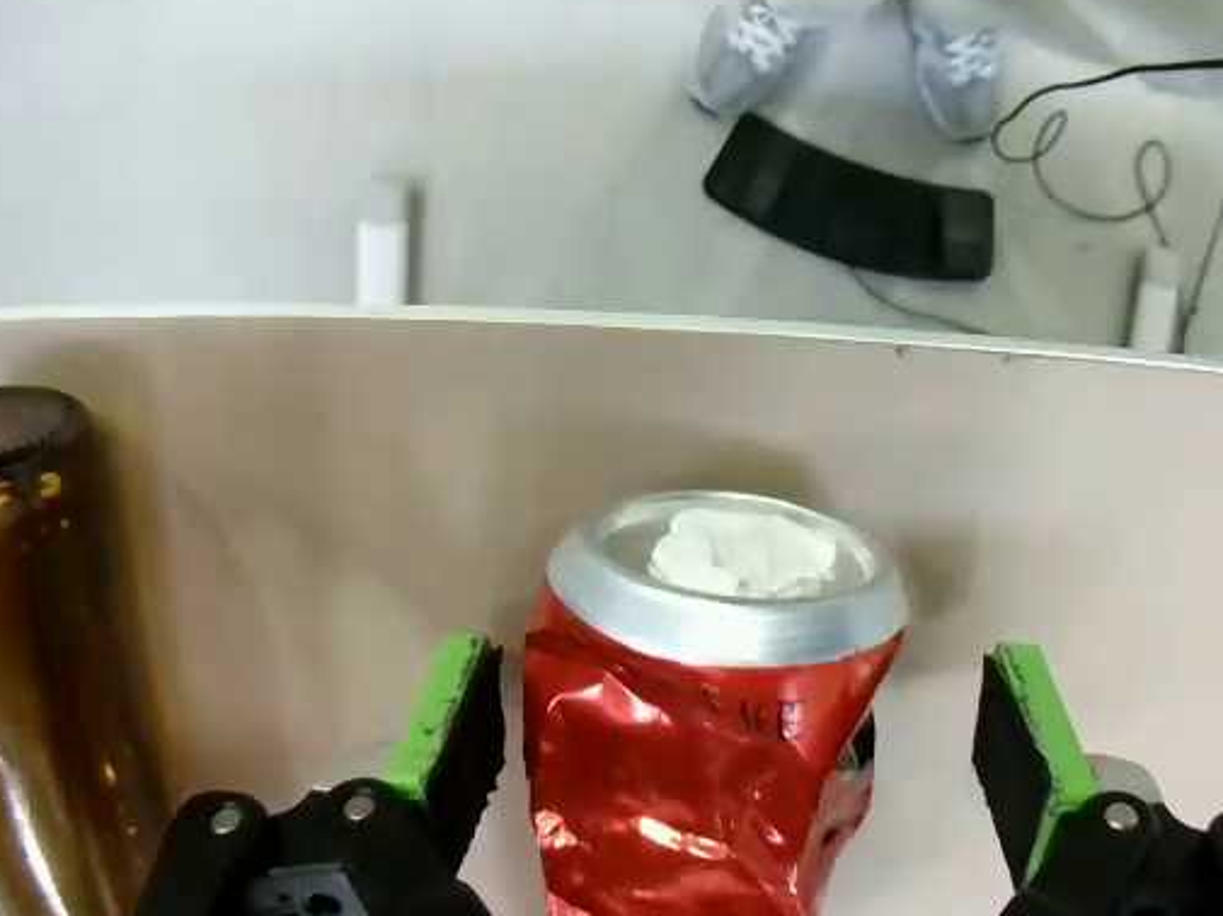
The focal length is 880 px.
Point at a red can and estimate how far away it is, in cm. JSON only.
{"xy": [698, 728], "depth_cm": 11.3}
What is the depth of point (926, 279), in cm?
100.9
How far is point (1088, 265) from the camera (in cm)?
105.0
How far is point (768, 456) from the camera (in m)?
0.146
